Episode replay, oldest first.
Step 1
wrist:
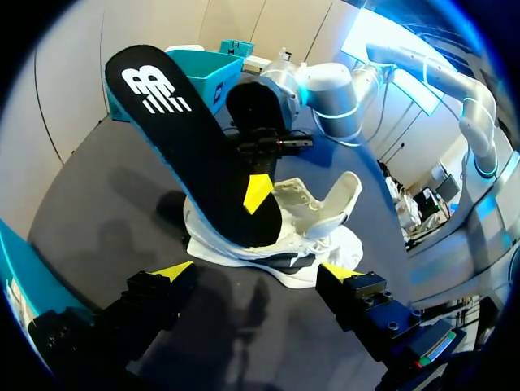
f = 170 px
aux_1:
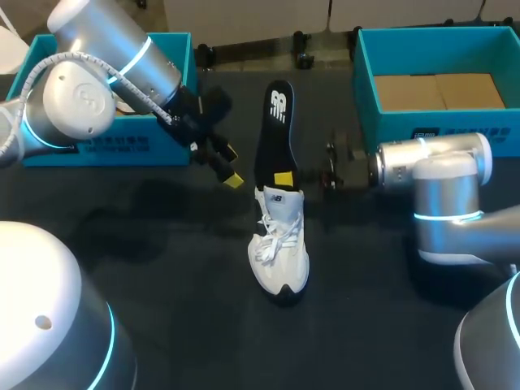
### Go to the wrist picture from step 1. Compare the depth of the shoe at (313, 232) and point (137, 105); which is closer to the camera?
point (137, 105)

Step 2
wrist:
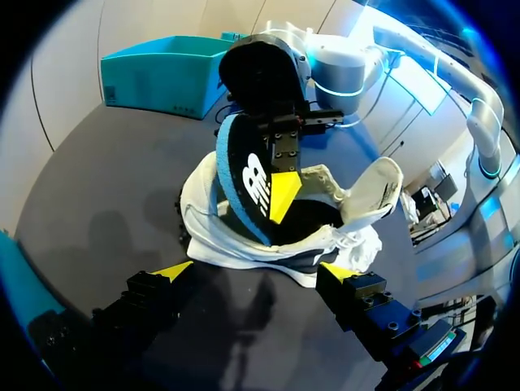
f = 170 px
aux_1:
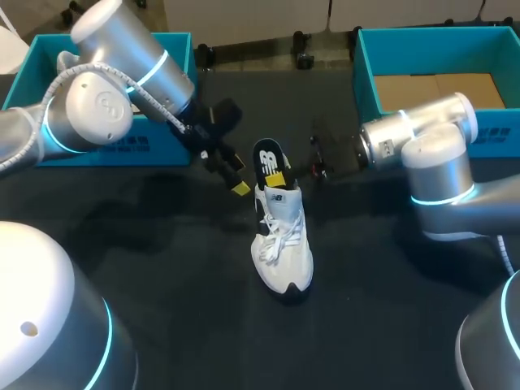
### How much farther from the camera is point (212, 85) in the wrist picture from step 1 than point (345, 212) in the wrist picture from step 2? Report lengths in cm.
14 cm

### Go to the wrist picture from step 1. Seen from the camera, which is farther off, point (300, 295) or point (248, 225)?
point (300, 295)

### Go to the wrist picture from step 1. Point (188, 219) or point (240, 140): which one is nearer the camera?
point (188, 219)

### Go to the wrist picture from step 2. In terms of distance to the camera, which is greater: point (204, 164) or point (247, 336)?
point (247, 336)

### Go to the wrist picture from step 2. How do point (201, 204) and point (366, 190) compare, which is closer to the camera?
point (201, 204)

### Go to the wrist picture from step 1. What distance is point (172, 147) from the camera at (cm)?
approx. 9 cm

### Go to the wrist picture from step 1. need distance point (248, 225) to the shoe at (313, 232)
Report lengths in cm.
approx. 6 cm

